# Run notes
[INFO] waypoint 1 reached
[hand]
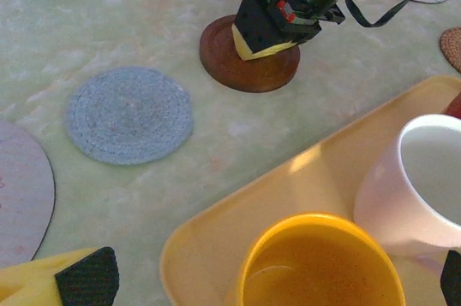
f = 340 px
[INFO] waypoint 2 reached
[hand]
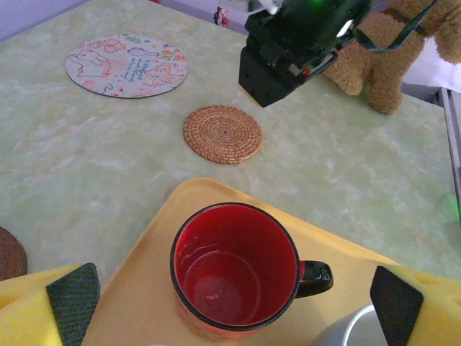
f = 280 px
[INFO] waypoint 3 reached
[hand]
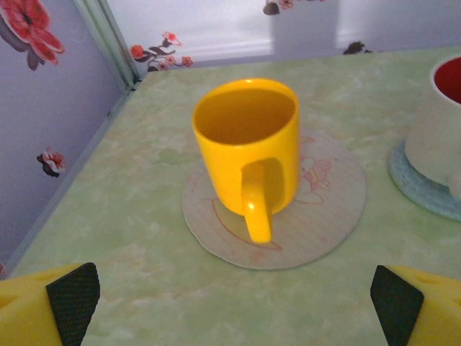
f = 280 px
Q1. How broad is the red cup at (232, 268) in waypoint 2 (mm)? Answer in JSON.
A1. {"estimate_mm": 89}

